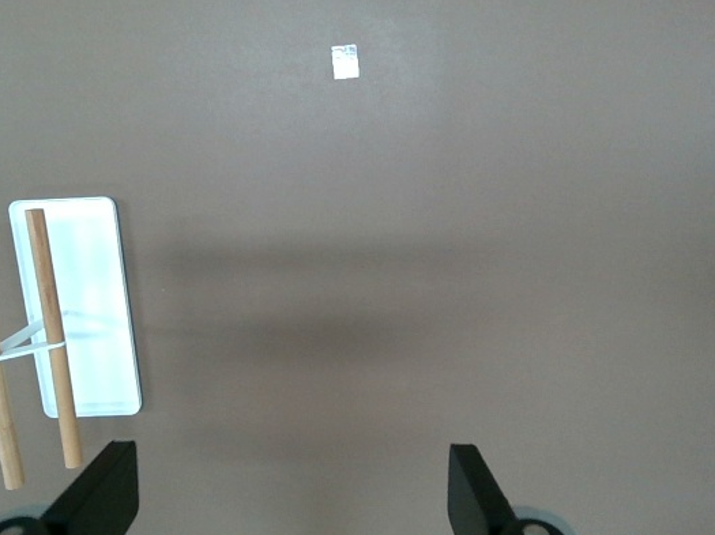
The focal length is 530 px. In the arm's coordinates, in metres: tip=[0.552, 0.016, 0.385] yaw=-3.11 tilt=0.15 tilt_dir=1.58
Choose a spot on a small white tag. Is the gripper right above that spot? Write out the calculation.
Small white tag: at (343, 55)
Where the gripper would land: (318, 225)
Error right in the image ≈ 0.029 m
Error up in the image ≈ 0.166 m
Image right, in the arm's axes = (cos(yaw), sin(yaw)) = (cos(-3.11), sin(-3.11)) = (-1.000, -0.032)
Image up, in the arm's axes = (-sin(yaw), cos(yaw)) = (0.032, -1.000)
Move = error right × image right + error up × image up = 0.029 × (-1.000, -0.032) + 0.166 × (0.032, -1.000) = (-0.024, -0.167) m
New position = tip + move = (0.552, 0.016) + (-0.024, -0.167) = (0.528, -0.151) m
Length of the move = √((-0.024)² + (-0.167)²) = 0.169 m
Lined up (within 0.02 m)? 0.169 ≥ 0.02, so no
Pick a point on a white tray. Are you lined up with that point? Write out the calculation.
White tray: at (83, 225)
Where the gripper would land: (318, 225)
Error right in the image ≈ -0.239 m
Error up in the image ≈ 0.008 m
Image right, in the arm's axes = (cos(yaw), sin(yaw)) = (cos(-3.11), sin(-3.11)) = (-1.000, -0.032)
Image up, in the arm's axes = (-sin(yaw), cos(yaw)) = (0.032, -1.000)
Move = error right × image right + error up × image up = -0.239 × (-1.000, -0.032) + 0.008 × (0.032, -1.000) = (0.239, 0.000) m
New position = tip + move = (0.552, 0.016) + (0.239, 0.000) = (0.791, 0.016) m
Length of the move = √(0.239² + 0.000²) = 0.239 m
Lined up (within 0.02 m)? 0.239 ≥ 0.02, so no
